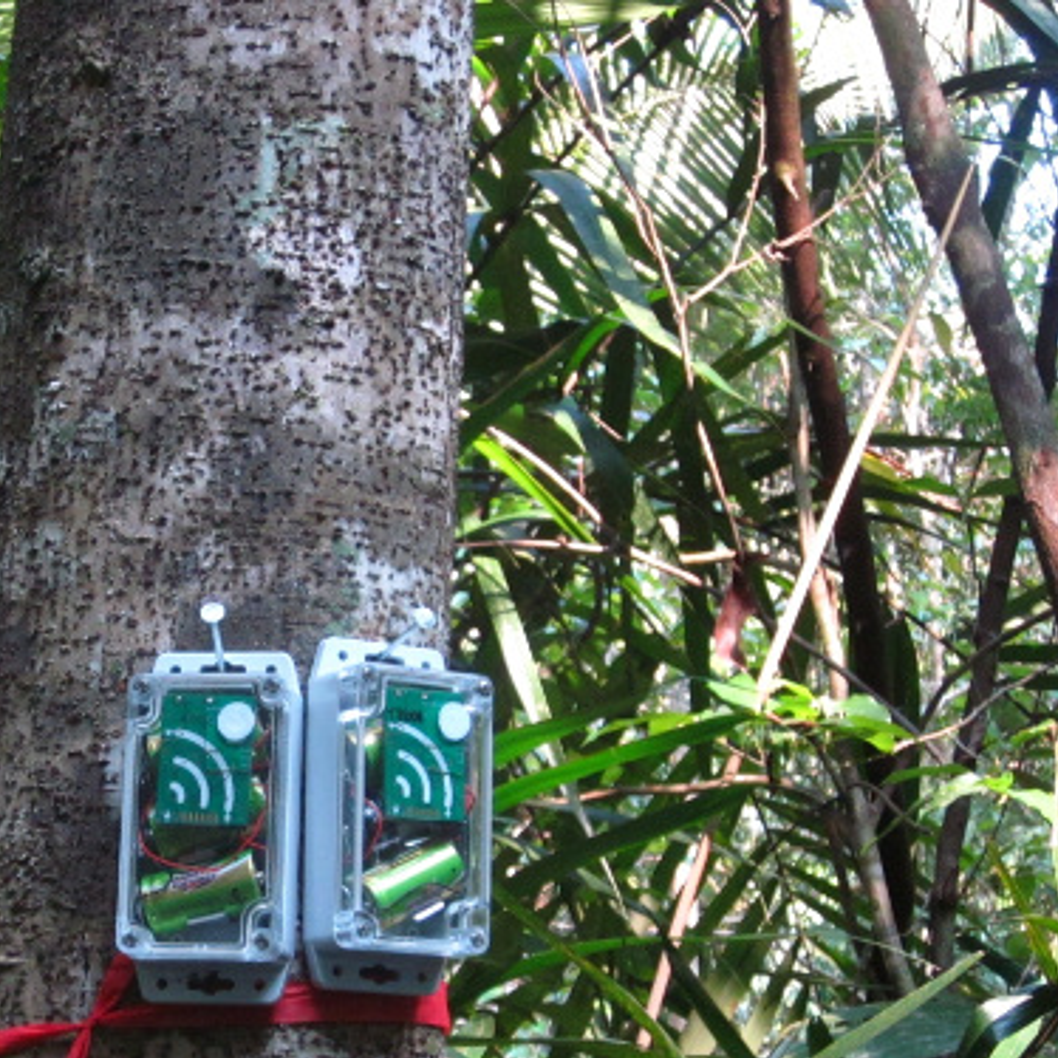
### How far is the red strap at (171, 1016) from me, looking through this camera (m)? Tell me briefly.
Roughly 1.14 m from the viewpoint.

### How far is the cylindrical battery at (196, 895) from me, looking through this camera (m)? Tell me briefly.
Roughly 1.13 m from the viewpoint.

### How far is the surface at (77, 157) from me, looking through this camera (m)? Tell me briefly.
Roughly 1.25 m from the viewpoint.

